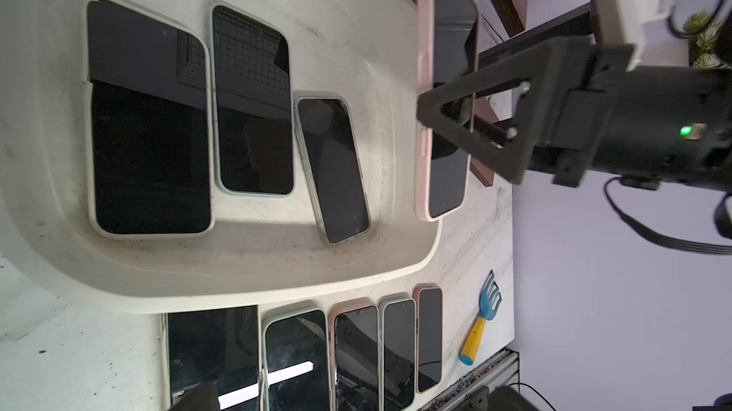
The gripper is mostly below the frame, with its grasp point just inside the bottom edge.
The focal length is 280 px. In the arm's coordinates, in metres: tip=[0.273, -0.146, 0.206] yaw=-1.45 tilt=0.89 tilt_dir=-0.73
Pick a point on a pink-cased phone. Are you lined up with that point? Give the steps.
Pink-cased phone: pixel (444, 178)
Going straight down, the gripper lands at: (205, 321)
Offset right in the image: about 0.134 m
Offset up in the image: about 0.107 m
Image right, in the arm's axes = (cos(yaw), sin(yaw)) = (cos(-1.45), sin(-1.45)) = (0.121, -0.993)
Image up, in the arm's axes = (-sin(yaw), cos(yaw)) = (0.993, 0.121)
Move = offset right * image right + offset up * image up = 0.134 * (0.121, -0.993) + 0.107 * (0.993, 0.121) = (0.122, -0.120) m
Target = tip + move = (0.273, -0.146) + (0.122, -0.120) = (0.395, -0.266) m
Distance to move = sqrt(0.122^2 + (-0.120)^2) = 0.171 m
Lined up (within 0.02 m)? 0.171 >= 0.02, so no
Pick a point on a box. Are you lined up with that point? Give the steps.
Box: pixel (266, 264)
Going straight down, the gripper lands at: (205, 321)
Offset right in the image: about 0.051 m
Offset up in the image: about 0.043 m
Image right, in the arm's axes = (cos(yaw), sin(yaw)) = (cos(-1.45), sin(-1.45)) = (0.121, -0.993)
Image up, in the arm's axes = (-sin(yaw), cos(yaw)) = (0.993, 0.121)
Move = offset right * image right + offset up * image up = 0.051 * (0.121, -0.993) + 0.043 * (0.993, 0.121) = (0.049, -0.045) m
Target = tip + move = (0.273, -0.146) + (0.049, -0.045) = (0.322, -0.191) m
Distance to move = sqrt(0.049^2 + (-0.045)^2) = 0.067 m
Lined up (within 0.02 m)? 0.067 >= 0.02, so no
